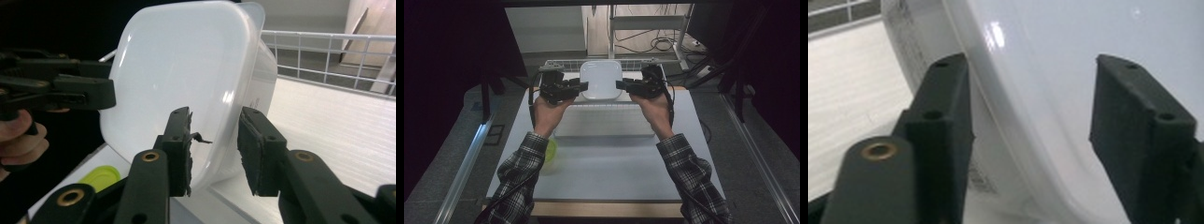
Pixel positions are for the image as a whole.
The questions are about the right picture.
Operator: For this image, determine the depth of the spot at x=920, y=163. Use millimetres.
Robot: About 85 millimetres.
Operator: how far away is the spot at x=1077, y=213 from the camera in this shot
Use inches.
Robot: It's about 5.8 inches away.
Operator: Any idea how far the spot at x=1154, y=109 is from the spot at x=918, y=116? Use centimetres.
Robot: 4.9 centimetres or so.
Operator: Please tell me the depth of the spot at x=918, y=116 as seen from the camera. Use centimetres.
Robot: I'd estimate 8.6 centimetres.
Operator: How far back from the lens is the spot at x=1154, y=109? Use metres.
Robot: Roughly 0.083 metres from the viewpoint.
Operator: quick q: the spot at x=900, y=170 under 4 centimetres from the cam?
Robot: No.
